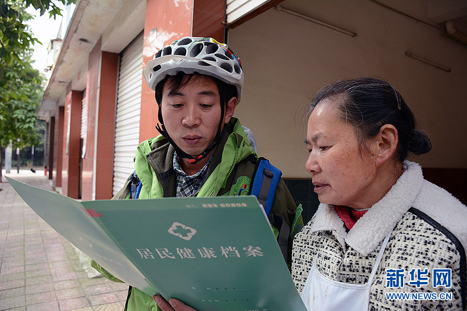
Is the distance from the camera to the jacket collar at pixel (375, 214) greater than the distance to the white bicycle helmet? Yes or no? No.
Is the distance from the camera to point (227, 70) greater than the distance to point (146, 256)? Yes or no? Yes.
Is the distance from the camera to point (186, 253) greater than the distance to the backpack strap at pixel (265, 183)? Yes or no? No.
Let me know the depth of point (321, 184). 107.6 centimetres.
